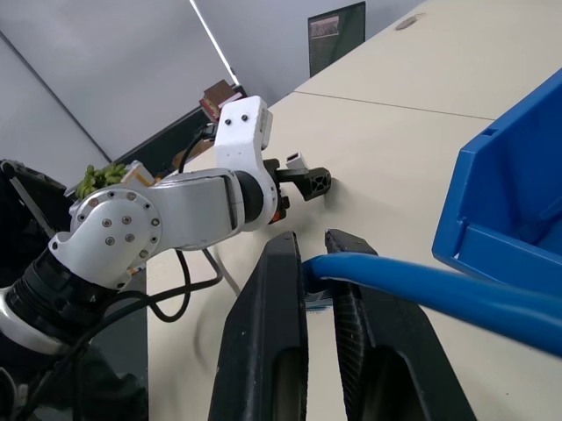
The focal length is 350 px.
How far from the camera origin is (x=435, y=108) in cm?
37.8

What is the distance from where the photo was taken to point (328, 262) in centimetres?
7.3

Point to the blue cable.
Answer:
(413, 285)

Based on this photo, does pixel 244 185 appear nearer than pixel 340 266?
No

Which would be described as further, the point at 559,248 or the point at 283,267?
the point at 559,248

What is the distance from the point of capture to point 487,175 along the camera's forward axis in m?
0.162

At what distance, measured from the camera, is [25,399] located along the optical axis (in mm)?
225

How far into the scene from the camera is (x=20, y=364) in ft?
0.732

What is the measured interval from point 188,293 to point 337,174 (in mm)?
197

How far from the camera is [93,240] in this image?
0.218m

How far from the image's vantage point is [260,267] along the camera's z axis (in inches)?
2.97

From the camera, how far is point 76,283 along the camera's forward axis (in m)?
0.226

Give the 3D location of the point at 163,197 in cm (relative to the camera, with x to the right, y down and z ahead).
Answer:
(-7.7, -1.0, 23.6)

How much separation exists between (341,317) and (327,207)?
0.267 meters

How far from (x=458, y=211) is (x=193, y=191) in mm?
165

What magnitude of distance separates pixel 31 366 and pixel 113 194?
0.128 meters

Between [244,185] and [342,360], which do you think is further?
[244,185]

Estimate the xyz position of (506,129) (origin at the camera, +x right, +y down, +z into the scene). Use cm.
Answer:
(10.9, -3.9, 16.1)
